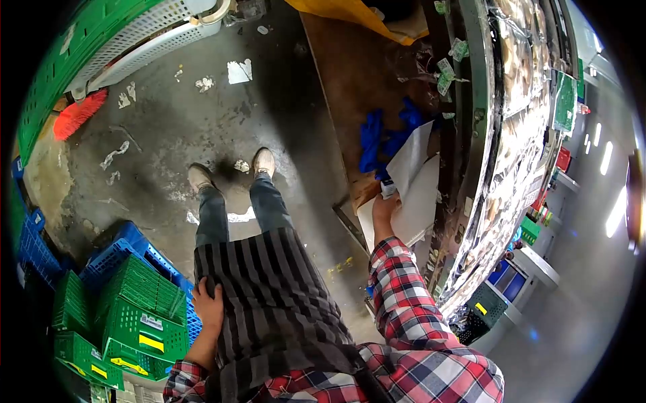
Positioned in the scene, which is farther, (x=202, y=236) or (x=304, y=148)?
(x=304, y=148)

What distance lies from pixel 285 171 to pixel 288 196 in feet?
0.45

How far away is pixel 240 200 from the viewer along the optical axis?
0.95 meters

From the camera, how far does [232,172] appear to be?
33.94 inches

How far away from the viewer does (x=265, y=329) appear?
1.108 ft

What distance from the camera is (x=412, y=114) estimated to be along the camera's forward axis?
21.80 inches

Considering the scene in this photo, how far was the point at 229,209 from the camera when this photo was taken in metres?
0.95

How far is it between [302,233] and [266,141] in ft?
1.93

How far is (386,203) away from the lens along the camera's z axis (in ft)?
1.70

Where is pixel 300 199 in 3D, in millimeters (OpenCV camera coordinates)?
(-140, -13, 1089)

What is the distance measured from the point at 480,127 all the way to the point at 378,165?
1.440 feet

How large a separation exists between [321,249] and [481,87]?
4.278ft

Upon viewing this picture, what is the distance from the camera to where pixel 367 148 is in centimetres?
56.2

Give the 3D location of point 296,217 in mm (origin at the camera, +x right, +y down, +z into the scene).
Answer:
(-168, 85, 1124)

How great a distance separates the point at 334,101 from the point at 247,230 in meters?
0.82

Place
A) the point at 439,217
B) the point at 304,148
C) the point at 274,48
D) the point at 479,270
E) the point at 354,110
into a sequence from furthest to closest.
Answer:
the point at 304,148
the point at 274,48
the point at 479,270
the point at 354,110
the point at 439,217

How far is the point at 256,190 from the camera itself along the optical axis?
0.81 m

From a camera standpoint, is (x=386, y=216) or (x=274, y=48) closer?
(x=386, y=216)

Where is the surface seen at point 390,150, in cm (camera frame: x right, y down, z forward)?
(19.2, -15.6, 59.9)

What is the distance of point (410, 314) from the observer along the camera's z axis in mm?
243

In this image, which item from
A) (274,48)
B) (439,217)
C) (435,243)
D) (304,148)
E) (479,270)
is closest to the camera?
(439,217)

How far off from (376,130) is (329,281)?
132.8 centimetres

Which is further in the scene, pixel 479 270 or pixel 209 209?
pixel 209 209
